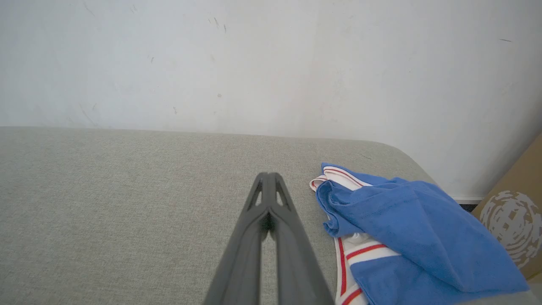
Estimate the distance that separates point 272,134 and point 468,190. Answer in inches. 28.7 inches
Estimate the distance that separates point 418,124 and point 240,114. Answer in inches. 19.5 inches
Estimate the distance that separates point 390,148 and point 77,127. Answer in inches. 33.5 inches
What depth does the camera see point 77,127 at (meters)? 0.601 meters
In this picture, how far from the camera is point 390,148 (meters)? 0.466 meters
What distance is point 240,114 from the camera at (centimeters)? 57.1 centimeters
